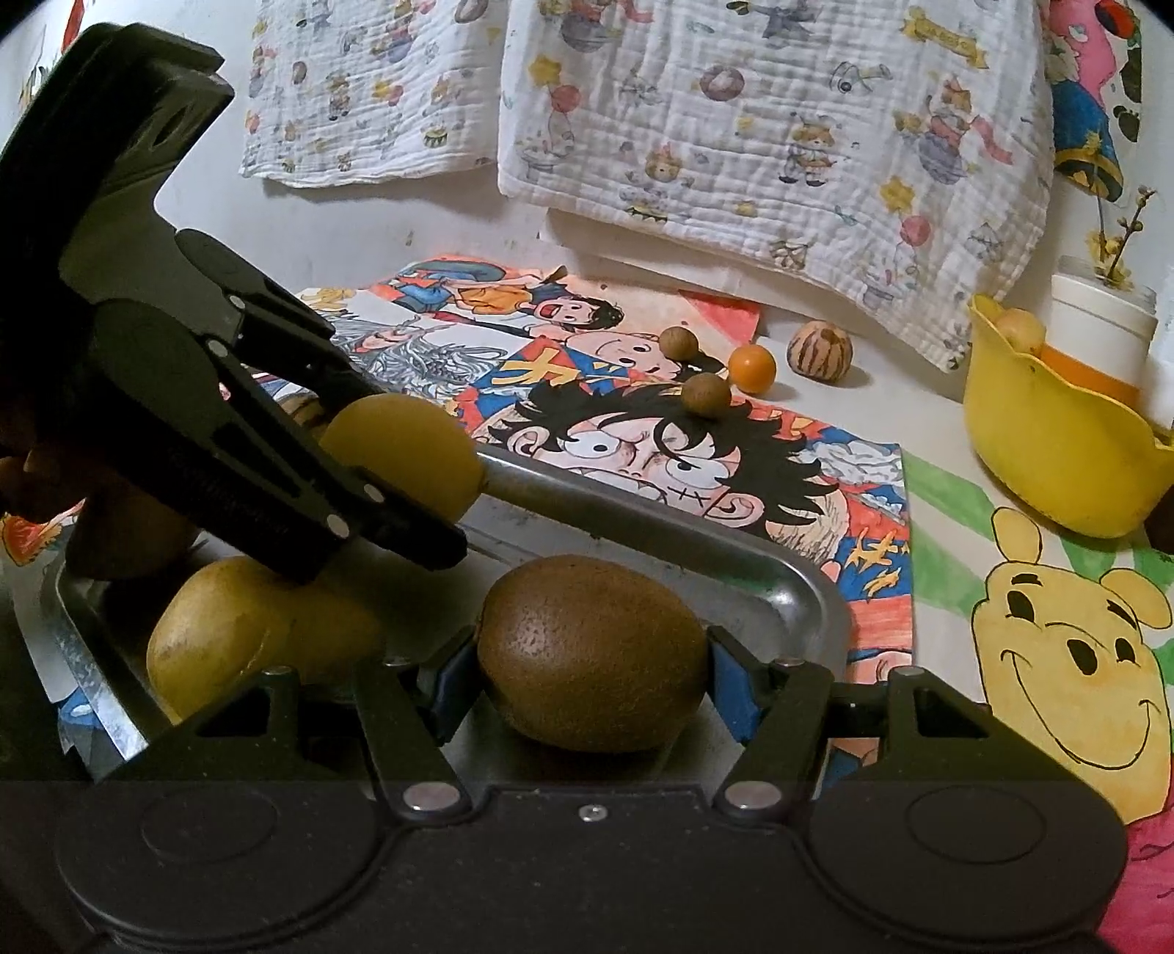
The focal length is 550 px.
**Assuming identical actual sizes, which would cover fewer pixels: the striped nut-like fruit at (x=821, y=349) or the brown kiwi at (x=593, y=657)?
A: the striped nut-like fruit
B: the brown kiwi**
A: the striped nut-like fruit

**In the picture, if the yellow-green fruit at (x=405, y=439) slid a little to the right, would the sideways gap between the yellow-green fruit at (x=405, y=439) and the brown kiwi at (x=593, y=657) widen?
A: yes
B: no**
B: no

**If the brown kiwi at (x=593, y=657) started tipping sideways toward the yellow-green fruit at (x=405, y=439), which side of the brown kiwi at (x=593, y=657), left or right as the camera sees it, would need a brace?
A: left
B: right**
A: left

**In a re-render with exponential distance fog, which would show weaker contrast, the striped nut-like fruit at (x=821, y=349) or the yellow-green fruit at (x=405, y=439)?
A: the striped nut-like fruit
B: the yellow-green fruit**
A: the striped nut-like fruit

